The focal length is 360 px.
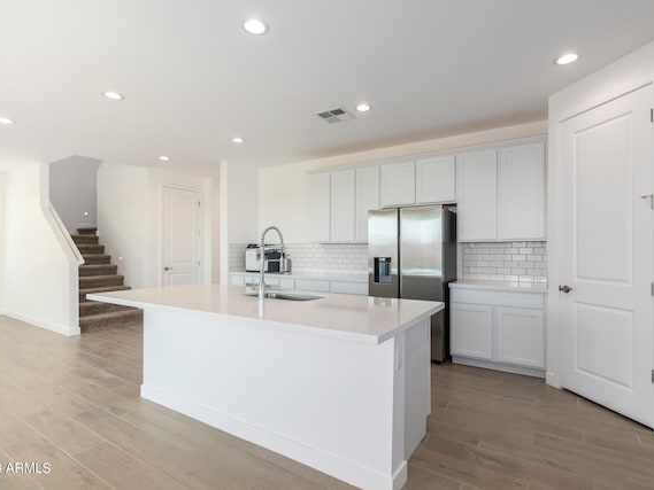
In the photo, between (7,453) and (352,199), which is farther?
(352,199)

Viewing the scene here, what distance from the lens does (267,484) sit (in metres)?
1.88

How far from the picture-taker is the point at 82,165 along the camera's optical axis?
816cm

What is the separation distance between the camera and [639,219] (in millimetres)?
2402

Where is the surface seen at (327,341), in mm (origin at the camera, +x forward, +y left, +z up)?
(2013, -2, -544)

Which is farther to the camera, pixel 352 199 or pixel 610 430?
pixel 352 199

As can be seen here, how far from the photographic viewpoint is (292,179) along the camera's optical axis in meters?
5.57

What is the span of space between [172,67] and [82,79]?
797 millimetres

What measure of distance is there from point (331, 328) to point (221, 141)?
3529 millimetres

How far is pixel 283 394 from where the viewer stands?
2.18 meters

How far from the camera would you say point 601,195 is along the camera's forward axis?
267cm

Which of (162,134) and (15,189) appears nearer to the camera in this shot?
(162,134)

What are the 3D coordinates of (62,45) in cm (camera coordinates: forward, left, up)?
(236, 170, 129)

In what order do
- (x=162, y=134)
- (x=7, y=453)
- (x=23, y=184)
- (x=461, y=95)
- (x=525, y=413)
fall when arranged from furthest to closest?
(x=23, y=184)
(x=162, y=134)
(x=461, y=95)
(x=525, y=413)
(x=7, y=453)

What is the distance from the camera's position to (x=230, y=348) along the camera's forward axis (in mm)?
2447

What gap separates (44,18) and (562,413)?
4.26 metres

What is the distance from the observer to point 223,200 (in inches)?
217

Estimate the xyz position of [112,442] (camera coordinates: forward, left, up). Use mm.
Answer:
(2317, 1365, -1258)

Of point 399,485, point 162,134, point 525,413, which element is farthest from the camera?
point 162,134

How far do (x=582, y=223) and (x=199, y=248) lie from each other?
6.06m

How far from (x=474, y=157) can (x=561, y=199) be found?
1060mm

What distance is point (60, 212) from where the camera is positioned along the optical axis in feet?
25.5

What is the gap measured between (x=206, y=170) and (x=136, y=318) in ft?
8.86
